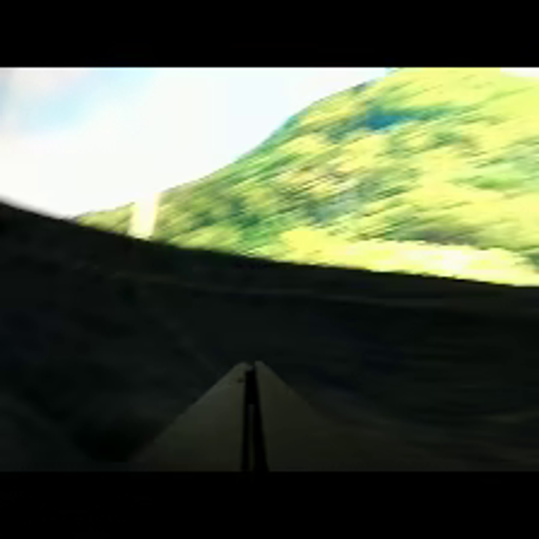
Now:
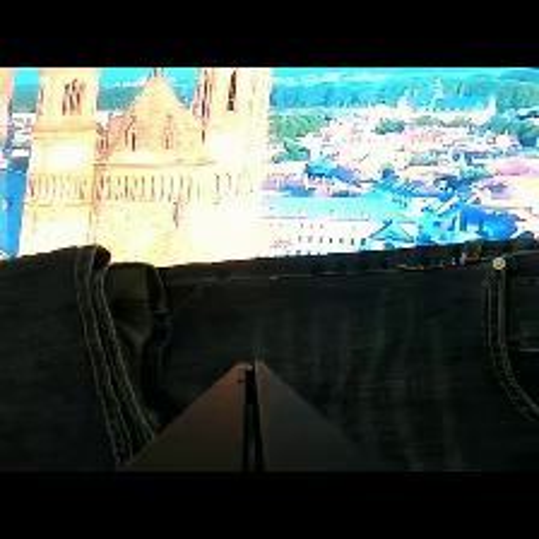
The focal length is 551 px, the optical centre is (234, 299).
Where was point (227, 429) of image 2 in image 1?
on the gripper
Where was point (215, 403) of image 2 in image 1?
on the gripper
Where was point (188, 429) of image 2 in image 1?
on the gripper
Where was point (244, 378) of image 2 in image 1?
on the gripper
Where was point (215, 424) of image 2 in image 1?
on the gripper
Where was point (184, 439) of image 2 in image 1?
on the gripper
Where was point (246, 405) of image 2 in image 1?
on the gripper
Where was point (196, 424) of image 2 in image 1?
on the gripper
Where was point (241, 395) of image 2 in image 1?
on the gripper
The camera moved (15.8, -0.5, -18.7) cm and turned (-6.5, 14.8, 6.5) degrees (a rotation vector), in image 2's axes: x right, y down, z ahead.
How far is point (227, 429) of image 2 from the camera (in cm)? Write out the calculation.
In image 1: it moves with the camera, so can't triangulate
Depth by eye: about 14.0 cm
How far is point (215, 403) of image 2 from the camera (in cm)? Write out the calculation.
In image 1: it moves with the camera, so can't triangulate
Depth by eye: about 15.7 cm
